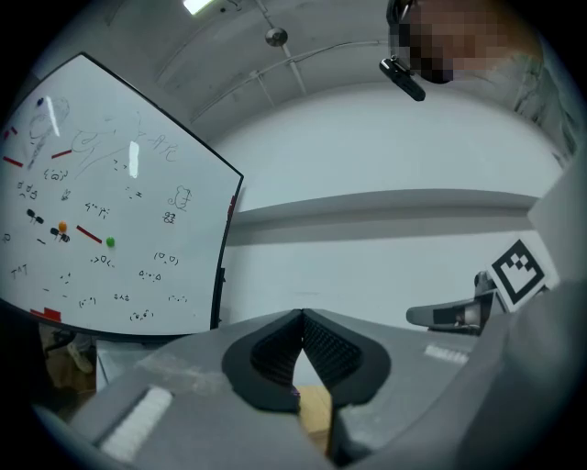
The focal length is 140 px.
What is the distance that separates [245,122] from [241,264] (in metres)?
1.782

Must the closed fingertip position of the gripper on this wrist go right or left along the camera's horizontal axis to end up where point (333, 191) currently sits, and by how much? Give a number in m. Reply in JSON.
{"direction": "right", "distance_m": 0.152}

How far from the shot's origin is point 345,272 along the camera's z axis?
0.590 m

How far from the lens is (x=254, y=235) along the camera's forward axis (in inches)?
34.04

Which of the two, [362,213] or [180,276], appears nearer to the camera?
[180,276]

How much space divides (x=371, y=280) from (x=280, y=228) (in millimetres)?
550

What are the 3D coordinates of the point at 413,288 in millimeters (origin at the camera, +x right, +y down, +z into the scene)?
(486, 214, 454)

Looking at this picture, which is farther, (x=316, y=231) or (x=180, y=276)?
(x=316, y=231)

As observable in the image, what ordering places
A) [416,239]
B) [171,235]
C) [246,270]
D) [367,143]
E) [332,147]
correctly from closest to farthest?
[171,235], [416,239], [367,143], [332,147], [246,270]

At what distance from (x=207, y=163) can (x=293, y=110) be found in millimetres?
1064

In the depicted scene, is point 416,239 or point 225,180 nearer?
point 416,239

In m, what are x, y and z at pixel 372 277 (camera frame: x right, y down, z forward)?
(0.328, 0.173, 0.537)

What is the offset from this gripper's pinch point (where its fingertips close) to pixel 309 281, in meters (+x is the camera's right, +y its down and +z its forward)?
(0.054, 0.156, 0.526)

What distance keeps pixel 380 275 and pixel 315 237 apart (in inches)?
13.89

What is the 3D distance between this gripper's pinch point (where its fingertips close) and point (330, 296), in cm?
53.2

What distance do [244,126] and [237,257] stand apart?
5.199ft

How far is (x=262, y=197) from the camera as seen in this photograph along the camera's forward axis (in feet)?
2.363

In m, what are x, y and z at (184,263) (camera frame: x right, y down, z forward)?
(-0.440, 0.104, 0.452)

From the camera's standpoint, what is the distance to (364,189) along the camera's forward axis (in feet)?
1.696

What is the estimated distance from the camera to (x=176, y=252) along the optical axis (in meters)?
0.428

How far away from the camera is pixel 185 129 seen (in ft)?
1.443

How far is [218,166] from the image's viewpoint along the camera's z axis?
624 millimetres

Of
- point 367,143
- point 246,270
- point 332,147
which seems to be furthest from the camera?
point 246,270

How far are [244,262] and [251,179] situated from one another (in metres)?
0.535

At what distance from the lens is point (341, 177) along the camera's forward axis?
0.579 meters

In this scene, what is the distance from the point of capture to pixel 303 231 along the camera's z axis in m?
0.740

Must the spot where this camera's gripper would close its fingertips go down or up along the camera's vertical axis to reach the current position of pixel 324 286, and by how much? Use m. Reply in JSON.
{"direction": "down", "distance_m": 0.172}
